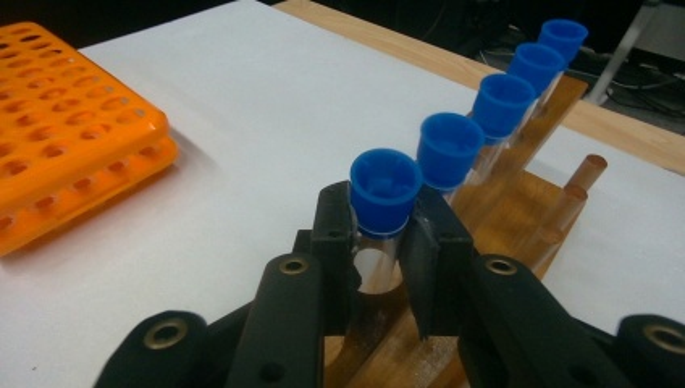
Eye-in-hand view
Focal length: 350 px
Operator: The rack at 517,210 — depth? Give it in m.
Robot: 0.218
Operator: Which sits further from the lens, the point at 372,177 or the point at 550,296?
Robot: point at 372,177
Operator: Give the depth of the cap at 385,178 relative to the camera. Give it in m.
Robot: 0.085
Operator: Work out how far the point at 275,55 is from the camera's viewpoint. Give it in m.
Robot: 0.393
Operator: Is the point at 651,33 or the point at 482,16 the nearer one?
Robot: point at 651,33
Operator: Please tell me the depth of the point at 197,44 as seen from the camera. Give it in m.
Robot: 0.411
